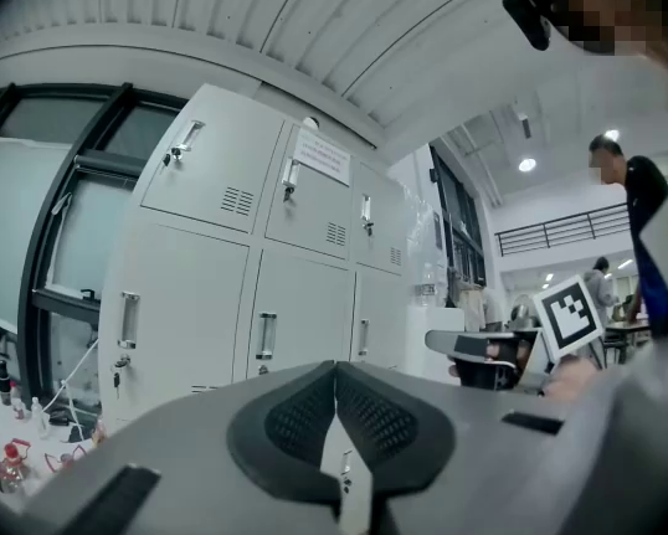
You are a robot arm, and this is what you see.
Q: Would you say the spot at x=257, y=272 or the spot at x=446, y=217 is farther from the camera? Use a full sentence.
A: For the spot at x=257, y=272 versus the spot at x=446, y=217, the deeper object is the spot at x=446, y=217.
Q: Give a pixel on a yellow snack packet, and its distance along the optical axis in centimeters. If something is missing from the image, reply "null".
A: null
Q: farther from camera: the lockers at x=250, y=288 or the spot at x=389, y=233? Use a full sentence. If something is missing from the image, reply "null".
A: Of the two, the lockers at x=250, y=288 and the spot at x=389, y=233, the farther is the spot at x=389, y=233.
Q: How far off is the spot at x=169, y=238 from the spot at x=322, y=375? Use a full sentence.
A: The distance from the spot at x=322, y=375 to the spot at x=169, y=238 is 41.7 centimetres.
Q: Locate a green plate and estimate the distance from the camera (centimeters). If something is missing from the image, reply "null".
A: null
